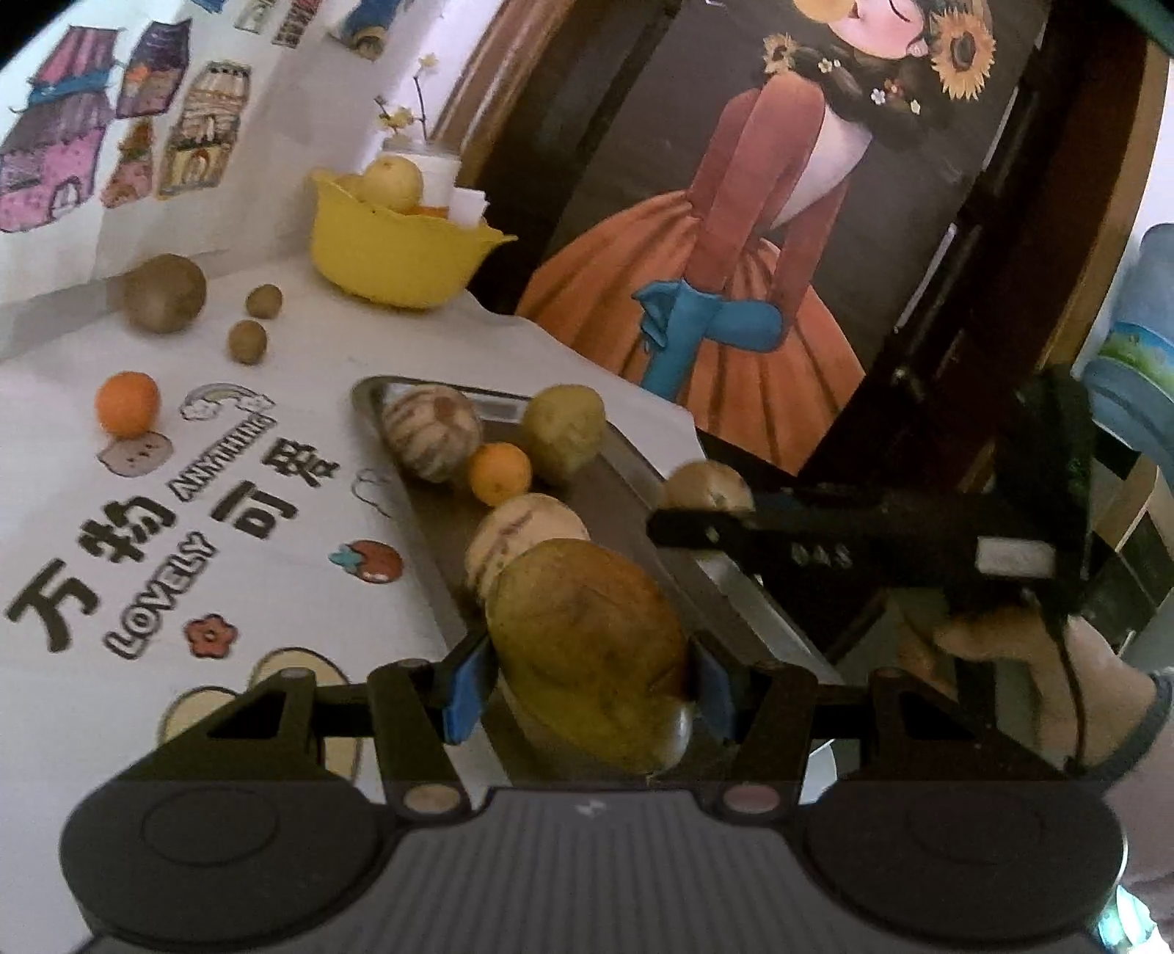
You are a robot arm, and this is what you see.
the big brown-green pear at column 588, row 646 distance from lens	127 mm
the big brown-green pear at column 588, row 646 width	49 mm
